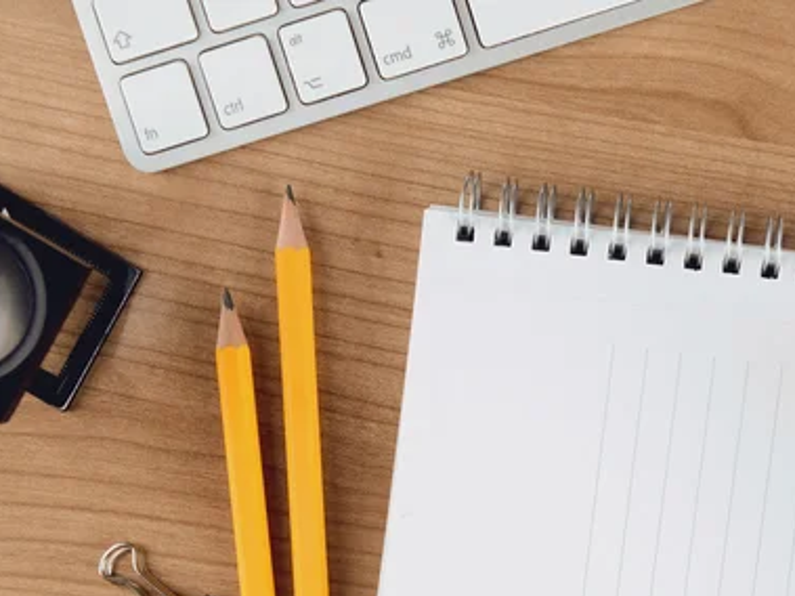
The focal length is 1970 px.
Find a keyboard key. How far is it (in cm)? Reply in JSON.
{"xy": [324, 57], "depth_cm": 43.6}
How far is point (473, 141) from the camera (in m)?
0.443
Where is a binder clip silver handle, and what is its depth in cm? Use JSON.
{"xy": [143, 586], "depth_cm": 44.5}
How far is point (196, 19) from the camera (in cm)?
43.5
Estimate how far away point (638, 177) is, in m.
0.443
